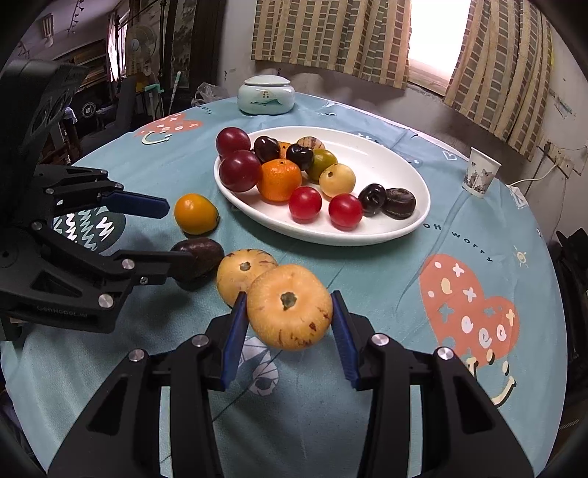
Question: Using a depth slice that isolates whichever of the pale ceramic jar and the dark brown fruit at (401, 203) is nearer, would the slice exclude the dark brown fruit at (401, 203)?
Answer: no

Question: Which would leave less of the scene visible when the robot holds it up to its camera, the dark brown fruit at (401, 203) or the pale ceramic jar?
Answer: the pale ceramic jar

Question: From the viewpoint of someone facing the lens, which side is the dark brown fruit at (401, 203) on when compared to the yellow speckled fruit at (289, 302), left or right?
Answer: left

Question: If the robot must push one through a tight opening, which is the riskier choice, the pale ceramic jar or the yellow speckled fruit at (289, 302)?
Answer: the pale ceramic jar

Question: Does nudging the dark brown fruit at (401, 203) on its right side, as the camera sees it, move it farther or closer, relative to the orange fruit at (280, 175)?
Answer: closer

